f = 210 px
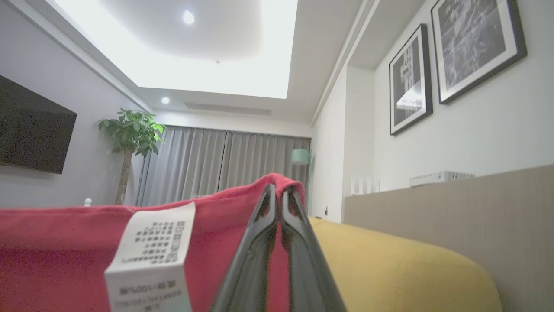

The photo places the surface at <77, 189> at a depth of 2.51 meters.
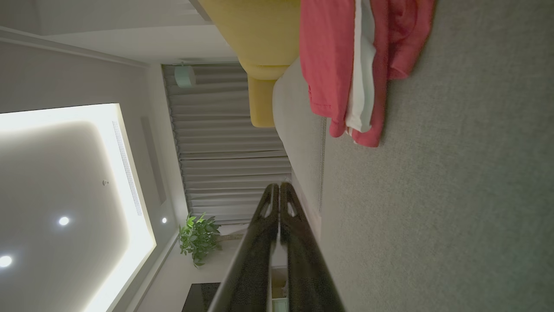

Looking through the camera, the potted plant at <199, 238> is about 3.41 meters away.
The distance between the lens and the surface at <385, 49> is 0.15 meters.
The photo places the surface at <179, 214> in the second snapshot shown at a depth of 4.22 meters.
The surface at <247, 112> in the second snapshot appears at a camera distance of 3.69 meters.
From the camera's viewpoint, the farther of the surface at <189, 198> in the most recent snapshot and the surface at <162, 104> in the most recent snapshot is the surface at <189, 198> in the most recent snapshot.
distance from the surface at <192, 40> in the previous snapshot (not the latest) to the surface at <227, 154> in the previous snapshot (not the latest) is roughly 1.98 meters
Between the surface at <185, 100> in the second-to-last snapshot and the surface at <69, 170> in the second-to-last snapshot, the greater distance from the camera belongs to the surface at <185, 100> in the second-to-last snapshot.
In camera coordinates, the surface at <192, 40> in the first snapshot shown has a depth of 2.28 meters.
